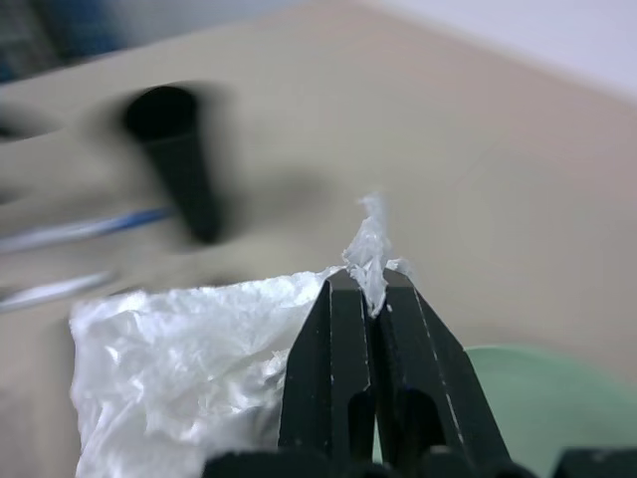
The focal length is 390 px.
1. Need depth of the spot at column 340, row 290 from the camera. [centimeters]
Estimated at 8.0 centimeters.
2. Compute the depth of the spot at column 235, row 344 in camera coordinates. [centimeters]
Close to 10.6 centimeters.
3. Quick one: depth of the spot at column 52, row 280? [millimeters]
Looks like 309 millimeters.
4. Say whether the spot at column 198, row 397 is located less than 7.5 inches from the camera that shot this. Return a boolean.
true
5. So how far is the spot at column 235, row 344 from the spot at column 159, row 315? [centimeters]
They're about 2.5 centimeters apart.
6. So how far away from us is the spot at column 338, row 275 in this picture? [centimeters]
Maybe 8.7 centimeters.
